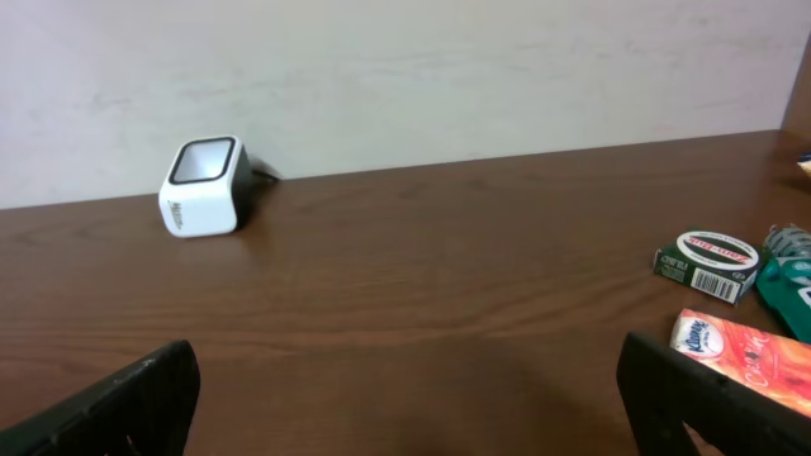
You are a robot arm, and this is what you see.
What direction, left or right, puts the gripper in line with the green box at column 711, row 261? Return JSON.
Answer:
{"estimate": "right"}
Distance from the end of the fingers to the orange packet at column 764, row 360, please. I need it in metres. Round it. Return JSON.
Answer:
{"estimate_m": 0.28}
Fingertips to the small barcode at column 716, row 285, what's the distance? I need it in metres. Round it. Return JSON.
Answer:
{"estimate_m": 0.34}
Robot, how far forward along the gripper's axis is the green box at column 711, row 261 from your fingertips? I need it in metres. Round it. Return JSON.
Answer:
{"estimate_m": 0.22}
